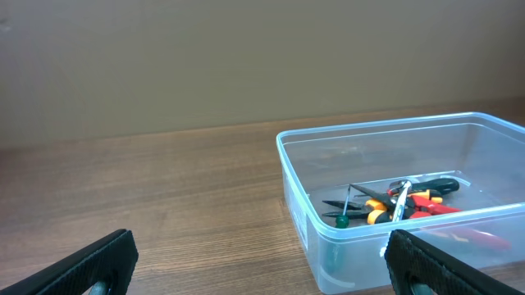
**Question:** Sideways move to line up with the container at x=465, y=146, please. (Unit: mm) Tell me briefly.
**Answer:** Roughly 304 mm to the right.

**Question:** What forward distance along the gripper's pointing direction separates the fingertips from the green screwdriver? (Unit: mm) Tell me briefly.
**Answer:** Something like 175 mm.

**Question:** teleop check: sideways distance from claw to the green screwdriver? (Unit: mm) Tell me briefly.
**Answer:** Something like 93 mm to the right.

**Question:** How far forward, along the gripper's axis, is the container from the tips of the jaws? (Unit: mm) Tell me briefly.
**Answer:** Still 287 mm.

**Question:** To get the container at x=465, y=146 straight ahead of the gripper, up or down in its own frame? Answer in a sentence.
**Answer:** It's down.

